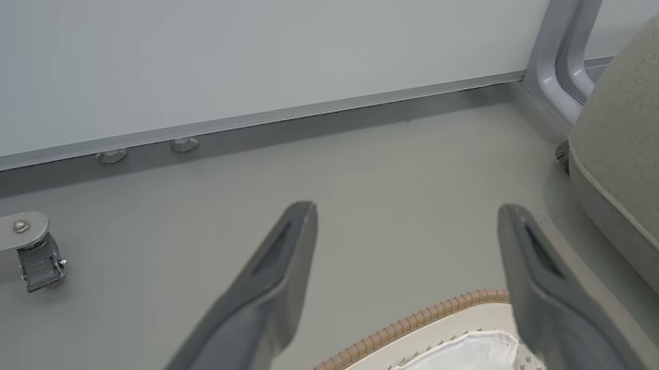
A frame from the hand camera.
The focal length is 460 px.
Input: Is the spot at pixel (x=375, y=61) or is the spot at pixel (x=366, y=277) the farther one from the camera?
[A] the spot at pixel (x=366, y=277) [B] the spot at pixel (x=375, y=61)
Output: B
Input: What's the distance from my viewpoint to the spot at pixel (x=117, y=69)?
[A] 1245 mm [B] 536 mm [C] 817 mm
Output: B
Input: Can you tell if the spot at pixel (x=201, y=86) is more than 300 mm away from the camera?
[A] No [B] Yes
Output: B
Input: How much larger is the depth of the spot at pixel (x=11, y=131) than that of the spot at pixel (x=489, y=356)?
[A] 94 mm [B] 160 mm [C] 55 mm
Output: B
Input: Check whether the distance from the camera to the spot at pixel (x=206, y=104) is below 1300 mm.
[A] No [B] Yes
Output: B
